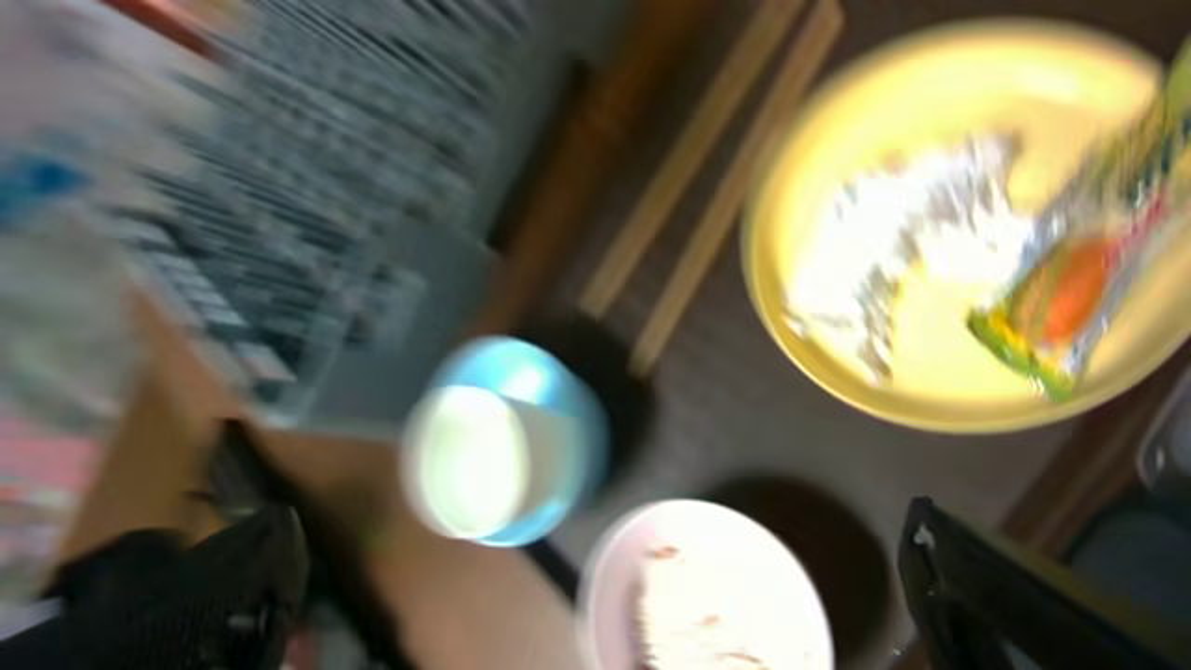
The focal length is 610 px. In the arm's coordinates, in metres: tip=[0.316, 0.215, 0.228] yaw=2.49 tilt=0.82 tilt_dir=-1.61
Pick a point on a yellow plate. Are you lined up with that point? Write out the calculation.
Yellow plate: pixel (1044, 80)
Spot straight below the gripper: (847, 491)
Gap right in the image ≈ 0.100 m
Gap up in the image ≈ 0.183 m
Image right, in the arm's axes = (cos(yaw), sin(yaw)) = (cos(2.49), sin(2.49)) = (-0.795, 0.606)
Image up, in the arm's axes = (-sin(yaw), cos(yaw)) = (-0.606, -0.795)
Move = gap right × image right + gap up × image up = 0.100 × (-0.795, 0.606) + 0.183 × (-0.606, -0.795) = (-0.190, -0.085) m
Target = tip + move = (0.316, 0.215) + (-0.190, -0.085) = (0.126, 0.130) m
Length of the move = √((-0.190)² + (-0.085)²) = 0.208 m
Lined up (within 0.02 m)? 0.208 ≥ 0.02, so no
